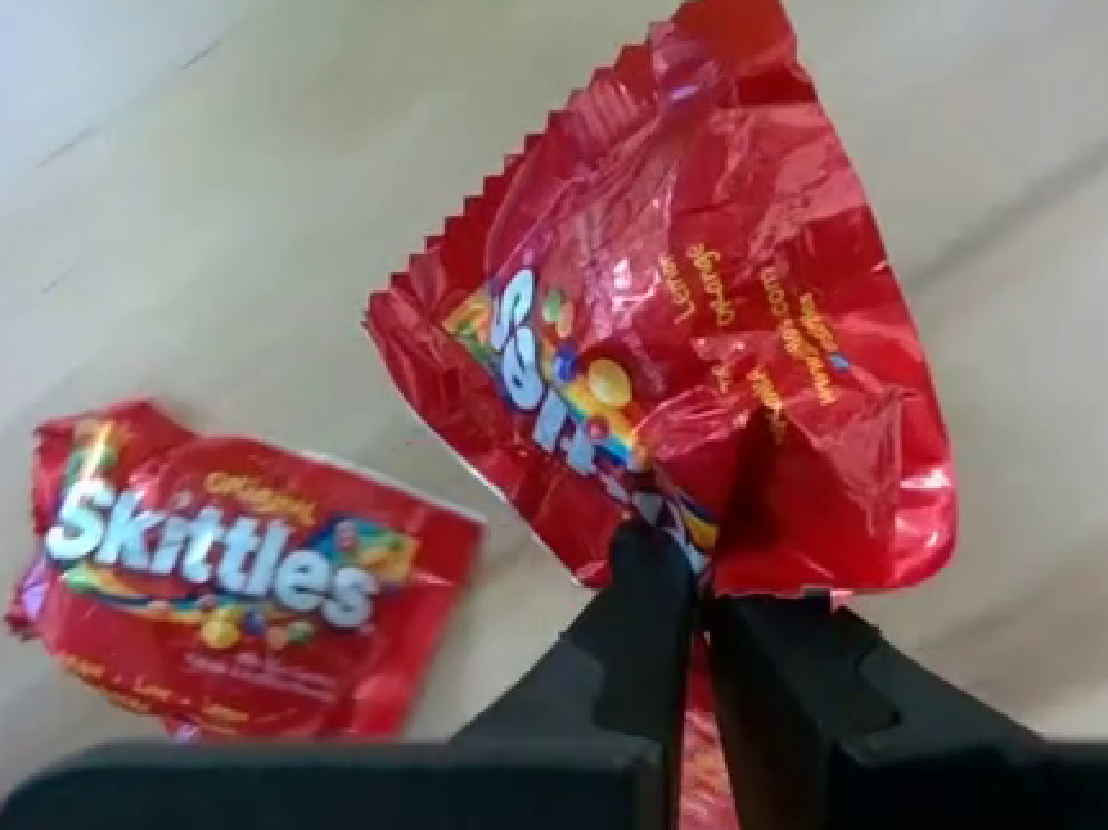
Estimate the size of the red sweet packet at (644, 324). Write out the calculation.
Actual span ≈ 6.1 cm
Opposite edges: (551, 114), (762, 591)
Apparent span = √((762 − 551)² + (591 − 114)²) = 522 px
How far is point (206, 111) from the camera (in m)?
0.151
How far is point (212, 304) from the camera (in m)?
0.155
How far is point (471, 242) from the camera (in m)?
0.109
